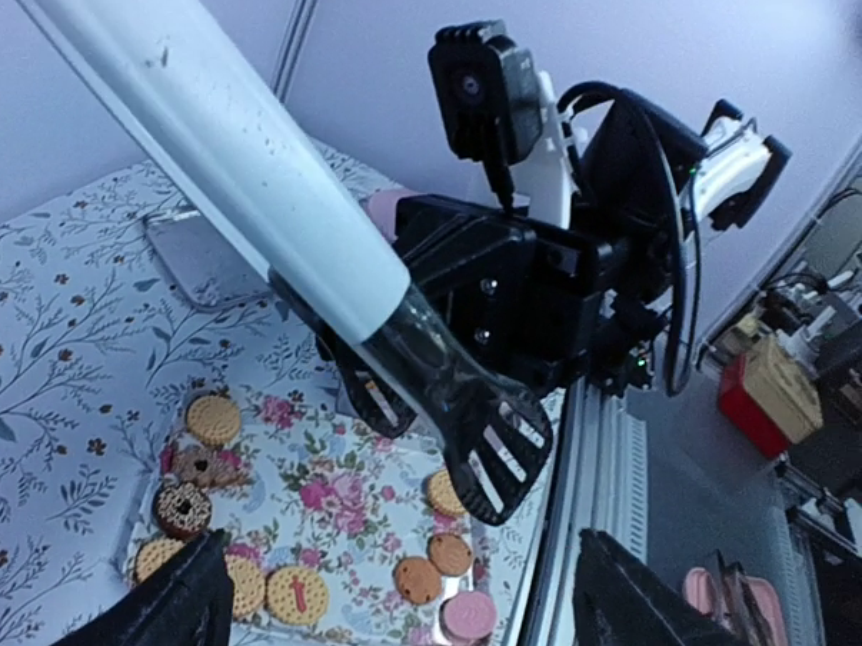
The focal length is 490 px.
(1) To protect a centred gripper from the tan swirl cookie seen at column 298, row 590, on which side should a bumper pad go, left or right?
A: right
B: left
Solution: B
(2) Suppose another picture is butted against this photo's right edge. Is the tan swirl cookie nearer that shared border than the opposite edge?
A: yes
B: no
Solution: B
